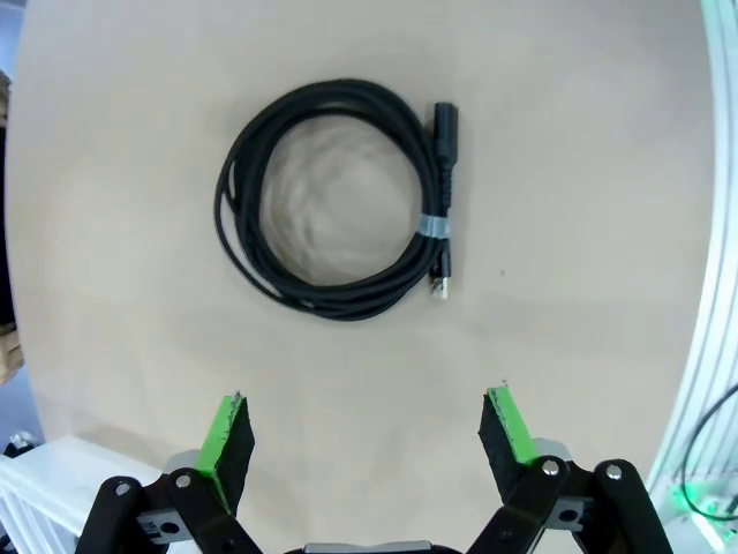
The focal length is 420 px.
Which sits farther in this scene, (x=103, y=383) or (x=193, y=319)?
(x=103, y=383)

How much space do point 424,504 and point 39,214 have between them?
16.17 inches

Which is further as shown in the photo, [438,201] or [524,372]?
[524,372]

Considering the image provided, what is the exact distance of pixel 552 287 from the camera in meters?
0.231

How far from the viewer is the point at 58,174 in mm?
281

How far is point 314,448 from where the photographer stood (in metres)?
0.283

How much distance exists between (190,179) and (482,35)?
0.678 feet

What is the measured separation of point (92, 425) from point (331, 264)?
0.301 meters

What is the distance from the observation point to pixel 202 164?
254 mm

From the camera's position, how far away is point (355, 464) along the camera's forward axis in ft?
0.919

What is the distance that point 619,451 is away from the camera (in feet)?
0.798

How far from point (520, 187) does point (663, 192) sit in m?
0.095

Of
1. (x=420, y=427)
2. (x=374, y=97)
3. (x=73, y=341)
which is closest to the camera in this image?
(x=374, y=97)

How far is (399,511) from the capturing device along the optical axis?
0.283 metres

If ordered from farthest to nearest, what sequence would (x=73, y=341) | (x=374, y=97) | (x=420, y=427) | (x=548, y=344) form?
(x=73, y=341), (x=420, y=427), (x=548, y=344), (x=374, y=97)

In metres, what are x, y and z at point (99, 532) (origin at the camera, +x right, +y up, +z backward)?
(-0.061, -0.056, -0.068)

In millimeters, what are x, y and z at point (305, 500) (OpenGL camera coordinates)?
(-50, -170, -296)

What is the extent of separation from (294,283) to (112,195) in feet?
0.558

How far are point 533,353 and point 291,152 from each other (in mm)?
192

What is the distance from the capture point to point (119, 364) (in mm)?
305

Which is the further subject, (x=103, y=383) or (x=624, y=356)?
(x=103, y=383)

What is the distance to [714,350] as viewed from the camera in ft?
1.136

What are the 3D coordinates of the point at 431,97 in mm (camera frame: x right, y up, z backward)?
(36, 107, -221)
